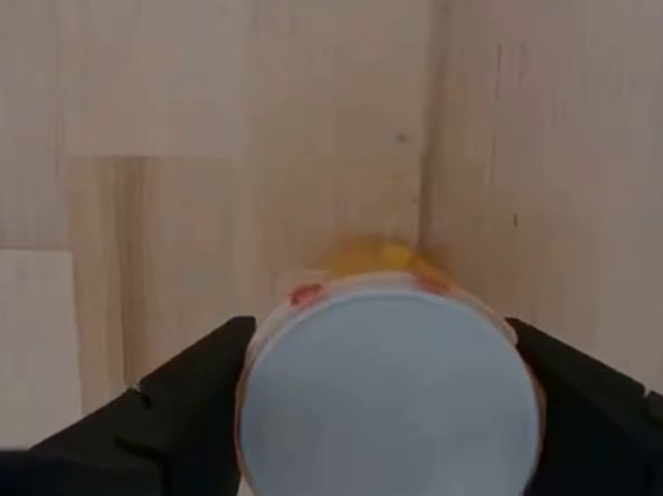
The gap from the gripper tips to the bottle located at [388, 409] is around 2.8 cm.
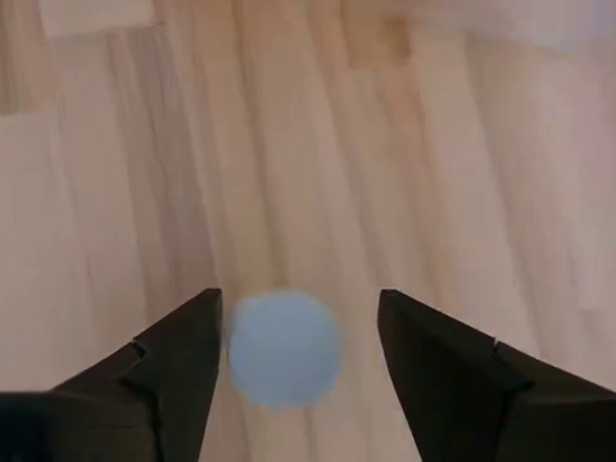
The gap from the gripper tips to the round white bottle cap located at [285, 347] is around 1.7 cm.
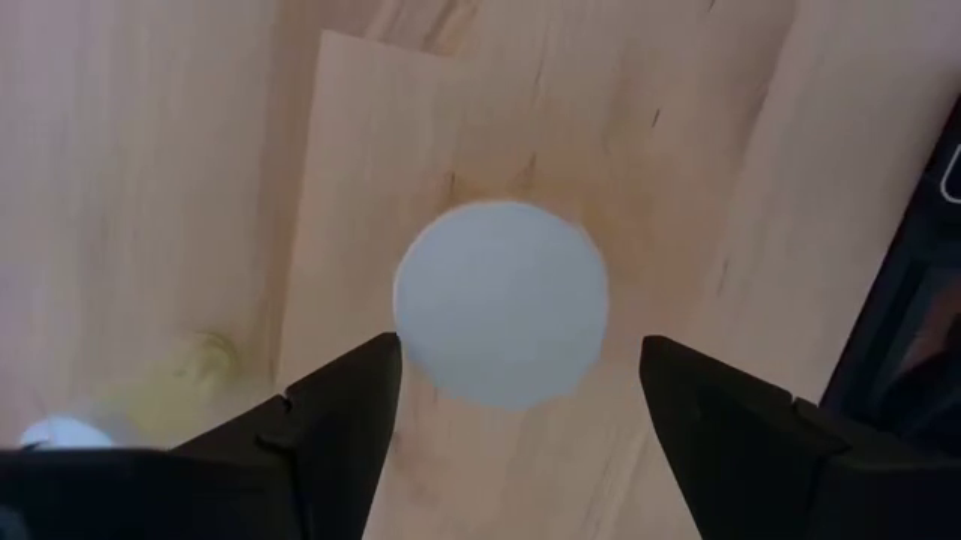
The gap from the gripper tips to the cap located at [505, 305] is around 1.7 cm.
